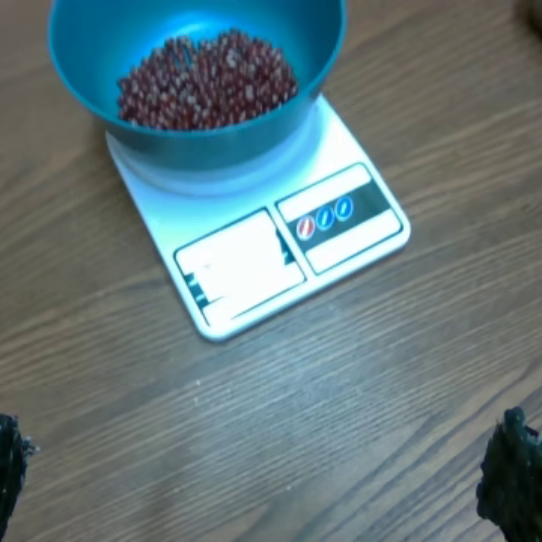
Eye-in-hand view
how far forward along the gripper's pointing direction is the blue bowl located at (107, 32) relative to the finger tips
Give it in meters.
The along-axis distance from the fingertips to the blue bowl located at (107, 32) works out to 0.283m.
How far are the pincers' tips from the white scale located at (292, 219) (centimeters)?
The Euclidean distance from the gripper fingertips to the white scale located at (292, 219) is 23.3cm.
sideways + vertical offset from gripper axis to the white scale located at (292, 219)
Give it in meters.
Aligning the claw with the white scale located at (292, 219) in the tool frame takes 0.020m to the right and 0.036m down.
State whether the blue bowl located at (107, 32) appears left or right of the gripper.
Horizontally, the blue bowl located at (107, 32) is offset from the gripper to the left.
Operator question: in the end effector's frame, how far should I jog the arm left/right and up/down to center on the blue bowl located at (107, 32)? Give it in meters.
The alignment correction needed for the blue bowl located at (107, 32) in gripper coordinates is 0.101m to the left and 0.073m up.
